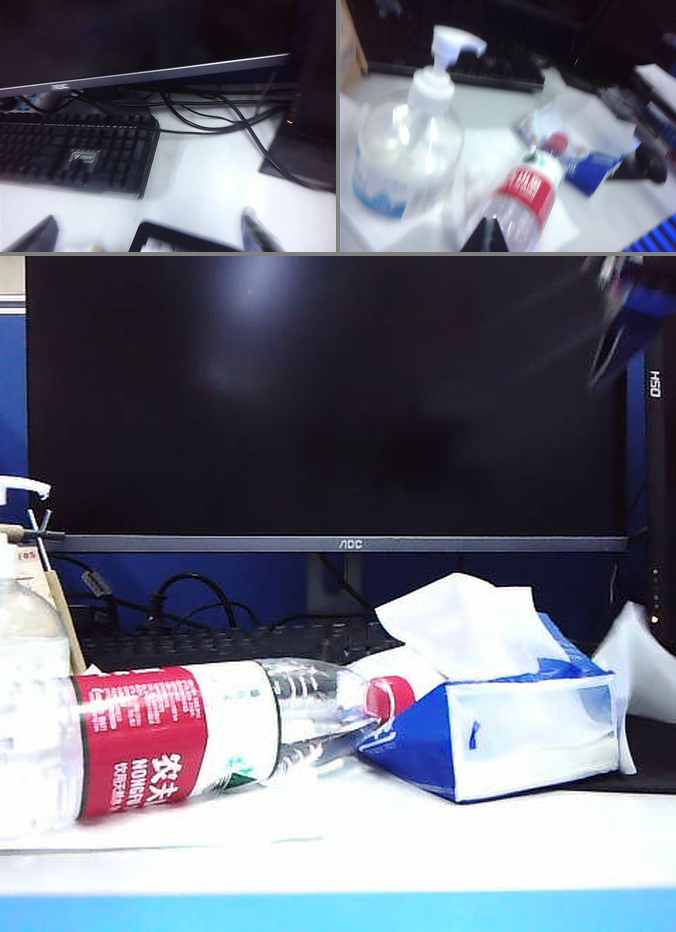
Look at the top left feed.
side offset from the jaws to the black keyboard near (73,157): left 15.6 cm
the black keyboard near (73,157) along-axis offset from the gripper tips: 24.1 cm
